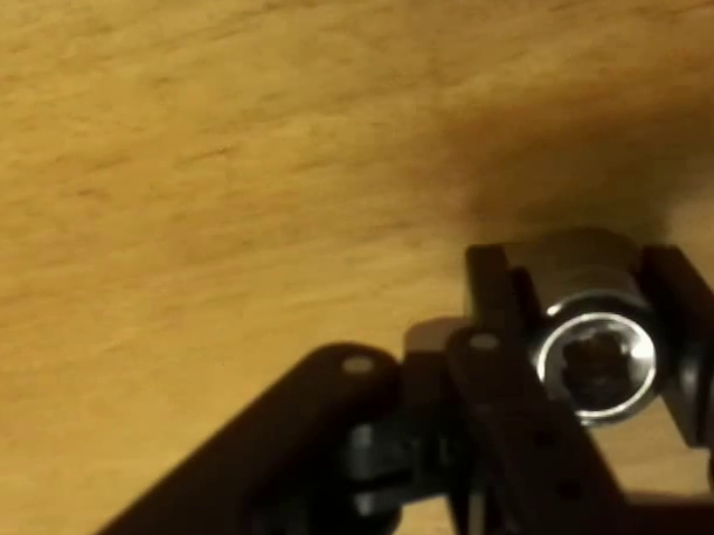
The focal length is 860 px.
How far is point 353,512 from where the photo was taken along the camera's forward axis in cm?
12.2

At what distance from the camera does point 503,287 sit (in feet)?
0.49

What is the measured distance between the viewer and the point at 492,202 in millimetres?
172

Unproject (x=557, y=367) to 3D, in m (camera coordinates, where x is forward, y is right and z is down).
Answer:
(0.148, 0.035, 0.017)

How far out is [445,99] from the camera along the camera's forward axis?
16.5 cm

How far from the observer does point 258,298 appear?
0.19 m

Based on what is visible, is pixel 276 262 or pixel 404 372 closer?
pixel 404 372

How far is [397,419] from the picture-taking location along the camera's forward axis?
118 millimetres

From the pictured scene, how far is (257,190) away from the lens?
0.18m

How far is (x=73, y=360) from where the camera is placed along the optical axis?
0.683 ft

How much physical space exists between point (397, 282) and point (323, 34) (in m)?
0.06

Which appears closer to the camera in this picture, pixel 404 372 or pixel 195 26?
pixel 404 372

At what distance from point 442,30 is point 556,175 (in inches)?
1.44

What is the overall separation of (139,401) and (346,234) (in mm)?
69

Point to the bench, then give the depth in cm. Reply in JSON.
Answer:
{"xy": [34, 80], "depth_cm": 17.8}

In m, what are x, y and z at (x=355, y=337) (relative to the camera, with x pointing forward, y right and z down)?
(0.192, 0.000, 0.015)

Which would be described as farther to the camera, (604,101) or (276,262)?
(276,262)

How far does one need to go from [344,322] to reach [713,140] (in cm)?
8.6
